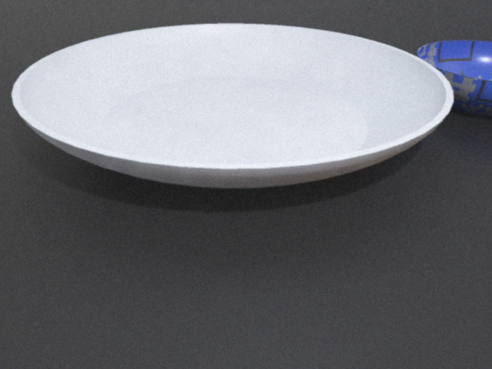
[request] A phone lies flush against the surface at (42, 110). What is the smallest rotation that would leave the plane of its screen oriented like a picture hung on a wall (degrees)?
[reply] About 48°.
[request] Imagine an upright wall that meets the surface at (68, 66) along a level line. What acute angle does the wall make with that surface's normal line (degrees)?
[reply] About 48°.
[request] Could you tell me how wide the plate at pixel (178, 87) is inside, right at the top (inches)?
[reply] About 10 inches.
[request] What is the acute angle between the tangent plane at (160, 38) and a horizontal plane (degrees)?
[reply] About 53°.
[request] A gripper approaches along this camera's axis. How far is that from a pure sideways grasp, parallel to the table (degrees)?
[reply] About 30°.
